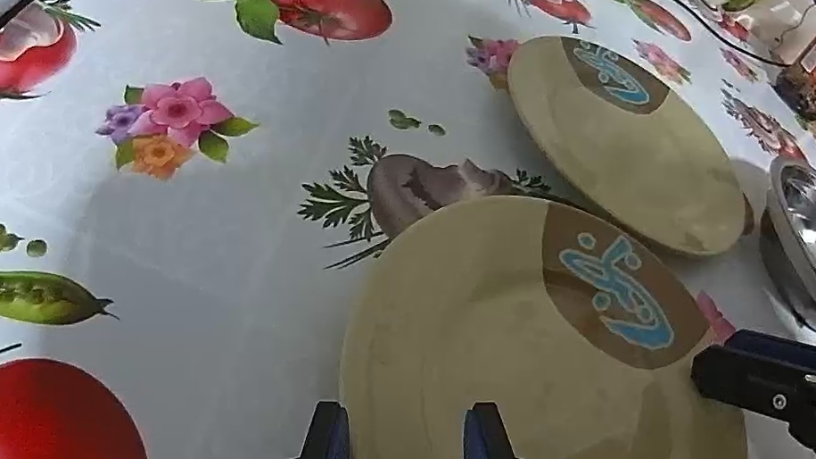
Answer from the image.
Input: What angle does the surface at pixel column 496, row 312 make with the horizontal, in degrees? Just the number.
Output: 14
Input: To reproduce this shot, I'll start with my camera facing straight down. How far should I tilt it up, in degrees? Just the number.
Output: 41
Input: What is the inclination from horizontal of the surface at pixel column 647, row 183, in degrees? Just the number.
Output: 2
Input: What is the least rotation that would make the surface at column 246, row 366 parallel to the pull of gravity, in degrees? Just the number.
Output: 90
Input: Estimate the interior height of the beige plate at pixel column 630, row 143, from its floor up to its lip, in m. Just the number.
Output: 0.012
